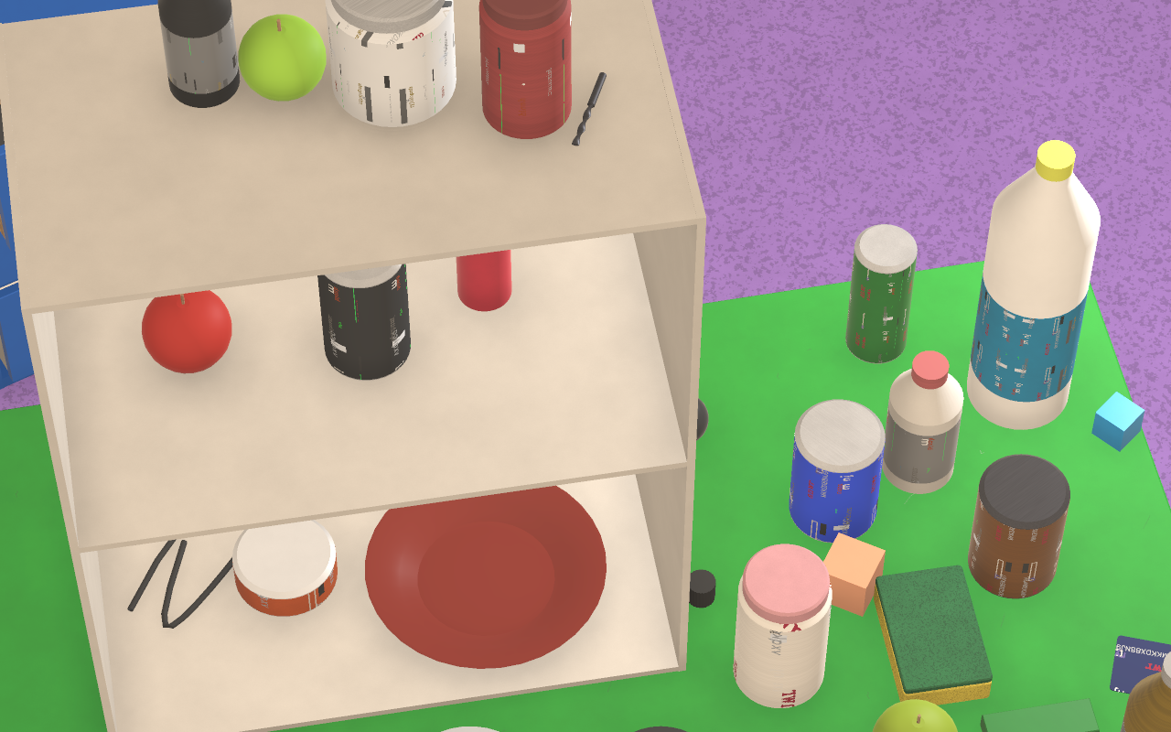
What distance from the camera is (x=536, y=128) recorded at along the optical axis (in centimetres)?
245.0

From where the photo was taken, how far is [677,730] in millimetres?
2823

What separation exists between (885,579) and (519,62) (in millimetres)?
697

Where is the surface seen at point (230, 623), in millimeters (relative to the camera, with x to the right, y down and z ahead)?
(-291, 211, 2905)

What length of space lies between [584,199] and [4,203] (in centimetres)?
132.4

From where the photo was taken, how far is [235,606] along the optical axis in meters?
2.915

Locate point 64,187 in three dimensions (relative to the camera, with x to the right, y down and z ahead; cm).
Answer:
(-35.9, -12.3, 243.8)

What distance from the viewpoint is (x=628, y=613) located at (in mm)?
2911

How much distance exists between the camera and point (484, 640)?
288.7cm

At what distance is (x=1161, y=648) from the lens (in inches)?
114.09

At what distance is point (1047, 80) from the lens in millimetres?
4297

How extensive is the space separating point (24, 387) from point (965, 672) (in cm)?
151.7

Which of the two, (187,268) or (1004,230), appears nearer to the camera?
(187,268)

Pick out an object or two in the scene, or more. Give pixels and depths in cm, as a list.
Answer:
- can [366,321]: 263.3 cm
- plate [487,575]: 292.8 cm

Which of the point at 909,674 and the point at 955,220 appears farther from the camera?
the point at 955,220

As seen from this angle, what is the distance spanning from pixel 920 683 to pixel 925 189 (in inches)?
56.49

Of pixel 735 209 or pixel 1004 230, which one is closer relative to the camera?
pixel 1004 230

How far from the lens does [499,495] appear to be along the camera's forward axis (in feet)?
9.732
